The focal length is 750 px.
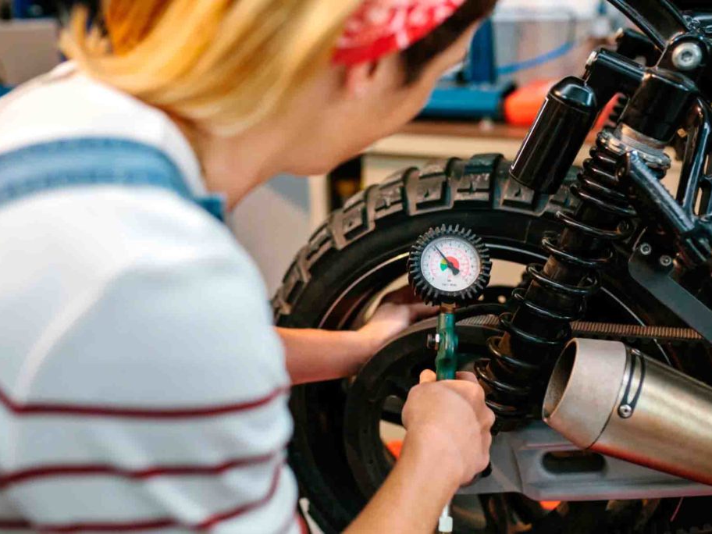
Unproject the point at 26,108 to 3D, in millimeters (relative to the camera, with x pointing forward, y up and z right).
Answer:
(429, 91, -190)

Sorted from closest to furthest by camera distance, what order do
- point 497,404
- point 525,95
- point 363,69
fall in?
1. point 363,69
2. point 497,404
3. point 525,95

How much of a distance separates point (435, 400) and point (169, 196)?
1.06ft

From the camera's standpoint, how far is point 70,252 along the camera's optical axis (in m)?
0.35

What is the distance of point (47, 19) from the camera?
1.82 meters

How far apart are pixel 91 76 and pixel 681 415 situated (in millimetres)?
530

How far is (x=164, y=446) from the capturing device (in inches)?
14.4

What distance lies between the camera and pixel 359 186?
5.81 ft

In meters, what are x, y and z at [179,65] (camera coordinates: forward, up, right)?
(0.41, 0.11, -0.10)

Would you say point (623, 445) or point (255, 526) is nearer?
point (255, 526)

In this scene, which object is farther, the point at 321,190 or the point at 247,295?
the point at 321,190

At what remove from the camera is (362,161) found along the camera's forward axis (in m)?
1.69

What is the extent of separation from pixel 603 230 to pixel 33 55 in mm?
1635

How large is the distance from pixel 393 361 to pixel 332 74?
382mm

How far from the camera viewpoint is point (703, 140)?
1.97ft

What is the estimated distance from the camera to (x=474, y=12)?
19.8 inches

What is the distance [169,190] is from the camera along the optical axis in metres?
0.39

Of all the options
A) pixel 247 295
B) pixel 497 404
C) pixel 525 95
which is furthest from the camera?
pixel 525 95

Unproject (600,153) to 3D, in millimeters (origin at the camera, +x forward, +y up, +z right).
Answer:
(619, 93, 201)

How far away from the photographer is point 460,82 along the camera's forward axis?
1.67 m

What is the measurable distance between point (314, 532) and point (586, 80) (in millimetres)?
838

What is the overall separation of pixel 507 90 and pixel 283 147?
4.08ft

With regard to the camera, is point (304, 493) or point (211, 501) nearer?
point (211, 501)
